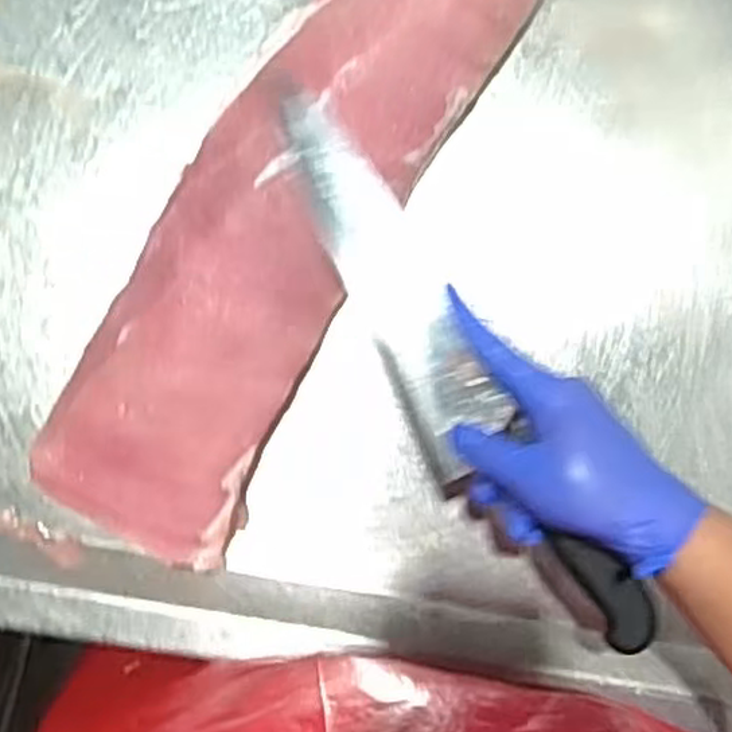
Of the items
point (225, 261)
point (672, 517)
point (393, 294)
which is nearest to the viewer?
point (672, 517)

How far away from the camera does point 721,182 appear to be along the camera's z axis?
1.877ft

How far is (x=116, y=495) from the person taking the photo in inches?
20.50

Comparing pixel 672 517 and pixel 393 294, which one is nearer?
pixel 672 517

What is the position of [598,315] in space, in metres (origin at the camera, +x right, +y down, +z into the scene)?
(0.154, -0.034, 0.569)

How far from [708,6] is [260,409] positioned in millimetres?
400

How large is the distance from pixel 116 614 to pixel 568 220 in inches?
14.53

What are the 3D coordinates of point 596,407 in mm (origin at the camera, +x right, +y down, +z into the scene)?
(120, 21, 448)

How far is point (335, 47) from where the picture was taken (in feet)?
1.74

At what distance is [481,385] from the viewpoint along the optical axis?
470 millimetres

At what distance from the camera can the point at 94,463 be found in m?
0.52

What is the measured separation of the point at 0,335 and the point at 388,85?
0.918 feet

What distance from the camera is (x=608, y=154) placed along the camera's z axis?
57.8 cm

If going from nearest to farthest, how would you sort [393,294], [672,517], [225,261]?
[672,517] < [225,261] < [393,294]

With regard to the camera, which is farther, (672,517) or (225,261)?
(225,261)

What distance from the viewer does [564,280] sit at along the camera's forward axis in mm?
575

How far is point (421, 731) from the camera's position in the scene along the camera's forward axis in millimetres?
362

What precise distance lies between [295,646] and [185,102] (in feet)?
1.13

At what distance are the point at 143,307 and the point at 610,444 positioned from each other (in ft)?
0.89

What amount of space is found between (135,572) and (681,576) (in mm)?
320

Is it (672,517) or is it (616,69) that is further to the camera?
(616,69)

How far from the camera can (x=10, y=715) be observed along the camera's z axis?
34.66 inches

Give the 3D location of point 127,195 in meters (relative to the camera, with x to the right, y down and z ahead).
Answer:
(-0.146, -0.107, 0.579)
